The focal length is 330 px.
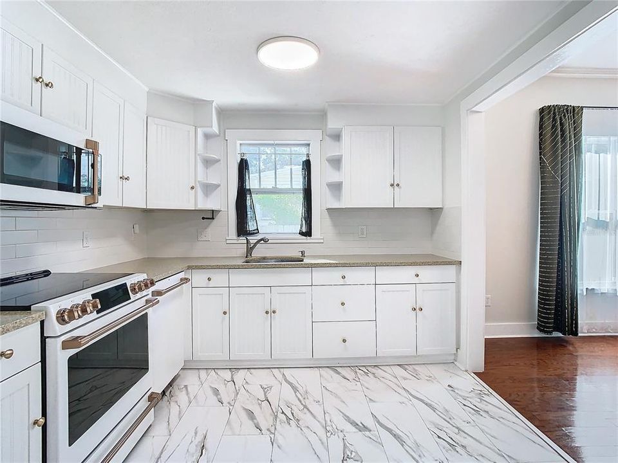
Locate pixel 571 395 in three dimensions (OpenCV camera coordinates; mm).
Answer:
(1890, 1182, 2348)

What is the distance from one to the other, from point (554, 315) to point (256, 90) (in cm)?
371

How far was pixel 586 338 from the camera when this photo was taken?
347 cm

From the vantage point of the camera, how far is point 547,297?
10.9 feet

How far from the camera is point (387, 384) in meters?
2.54

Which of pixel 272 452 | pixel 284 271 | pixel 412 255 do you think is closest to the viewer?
pixel 272 452

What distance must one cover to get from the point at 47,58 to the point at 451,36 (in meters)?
2.29

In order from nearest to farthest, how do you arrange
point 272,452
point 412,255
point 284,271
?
point 272,452 < point 284,271 < point 412,255

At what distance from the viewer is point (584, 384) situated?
2.51 m

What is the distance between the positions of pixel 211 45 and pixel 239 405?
7.89 ft

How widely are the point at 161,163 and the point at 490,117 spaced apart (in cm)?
332

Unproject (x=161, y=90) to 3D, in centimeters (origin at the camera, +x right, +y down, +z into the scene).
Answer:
(-126, -120, 279)

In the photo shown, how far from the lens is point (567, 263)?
3.31m

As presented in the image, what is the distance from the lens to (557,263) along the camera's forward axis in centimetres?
333

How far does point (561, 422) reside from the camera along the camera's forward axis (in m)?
2.04

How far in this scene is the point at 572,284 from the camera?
3.33m

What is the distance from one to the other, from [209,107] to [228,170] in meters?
0.64

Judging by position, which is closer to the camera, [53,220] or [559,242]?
[53,220]

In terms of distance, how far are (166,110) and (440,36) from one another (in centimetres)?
225

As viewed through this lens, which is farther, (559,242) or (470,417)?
(559,242)

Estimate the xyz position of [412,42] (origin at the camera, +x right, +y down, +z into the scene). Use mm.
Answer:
(655, -1202, 2070)

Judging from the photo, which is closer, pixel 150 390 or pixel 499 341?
pixel 150 390

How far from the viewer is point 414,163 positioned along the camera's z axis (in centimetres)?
319
